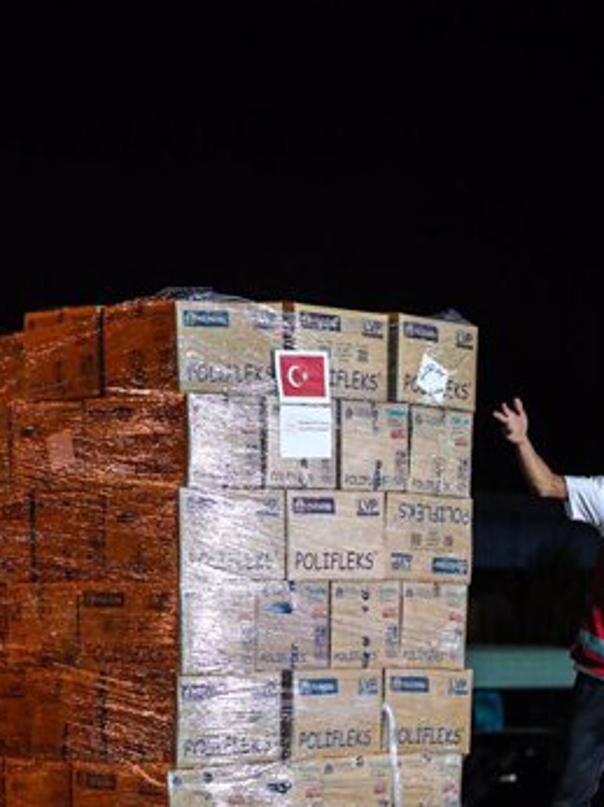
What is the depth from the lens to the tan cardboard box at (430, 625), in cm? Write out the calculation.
Edges: (434, 582), (434, 667)
Physical span across the view ~ 27.4 cm
Span in the image = 667 - 582 = 85 px
Focal length ~ 2180 px
Distance = focal length * physical span / span in the image = 2180 * 27.4 / 85 = 702.7 cm
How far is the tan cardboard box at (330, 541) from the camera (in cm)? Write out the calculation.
Edges: (285, 536), (385, 536)
Physical span across the view ~ 30.9 cm
Span in the image = 385 - 285 = 100 px
Distance = focal length * physical span / span in the image = 2180 * 30.9 / 100 = 673.6 cm
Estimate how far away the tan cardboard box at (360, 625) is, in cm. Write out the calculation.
Edges: (366, 582), (366, 668)
Physical span across the view ~ 27.1 cm
Span in the image = 668 - 582 = 86 px
Distance = focal length * physical span / span in the image = 2180 * 27.1 / 86 = 687.0 cm
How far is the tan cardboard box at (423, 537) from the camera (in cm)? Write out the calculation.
Edges: (428, 495), (428, 581)
Physical span across the view ~ 27.7 cm
Span in the image = 581 - 495 = 86 px
Distance = focal length * physical span / span in the image = 2180 * 27.7 / 86 = 702.2 cm
